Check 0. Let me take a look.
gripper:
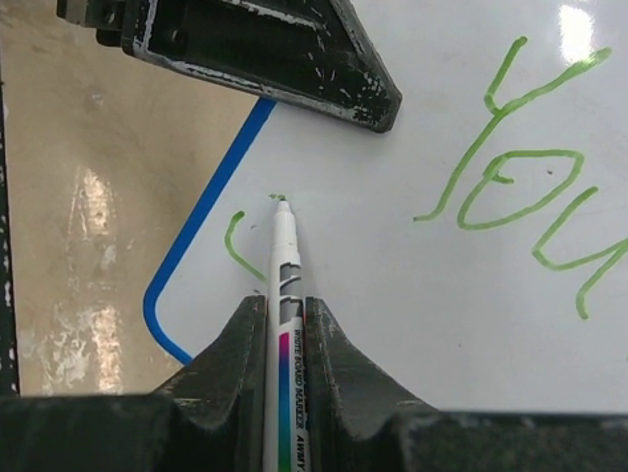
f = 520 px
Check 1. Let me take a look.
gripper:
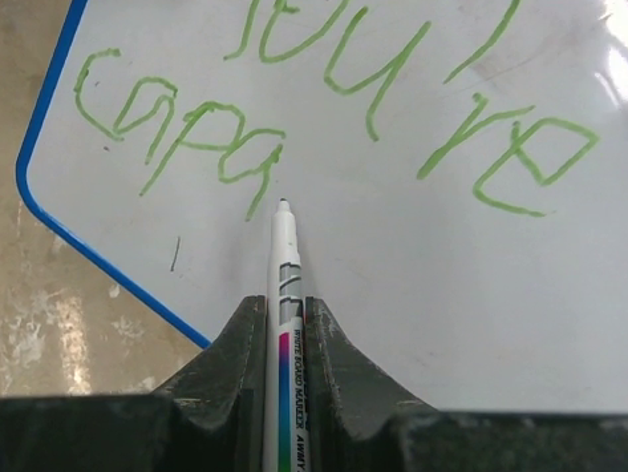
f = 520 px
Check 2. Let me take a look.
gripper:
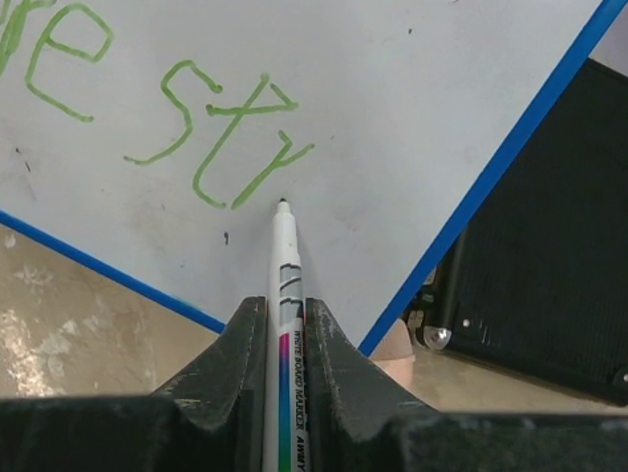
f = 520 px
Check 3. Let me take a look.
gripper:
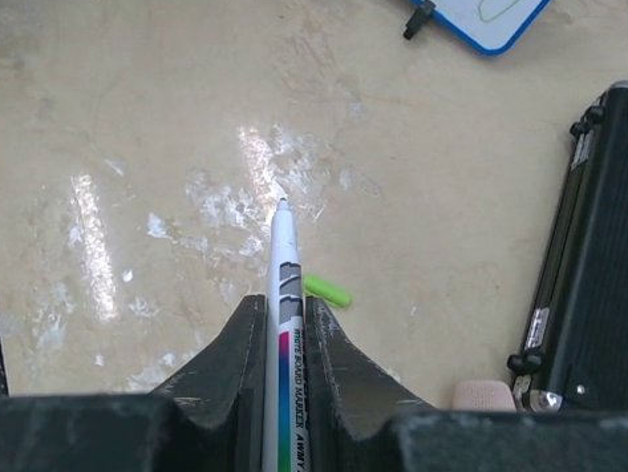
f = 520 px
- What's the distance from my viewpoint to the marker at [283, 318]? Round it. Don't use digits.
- thirteen centimetres
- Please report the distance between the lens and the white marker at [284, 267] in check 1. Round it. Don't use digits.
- fifteen centimetres
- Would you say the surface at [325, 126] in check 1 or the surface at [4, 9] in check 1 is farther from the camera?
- the surface at [4, 9] in check 1
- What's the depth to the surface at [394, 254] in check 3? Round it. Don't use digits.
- forty-five centimetres
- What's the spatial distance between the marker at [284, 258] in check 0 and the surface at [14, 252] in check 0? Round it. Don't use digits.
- thirty-two centimetres
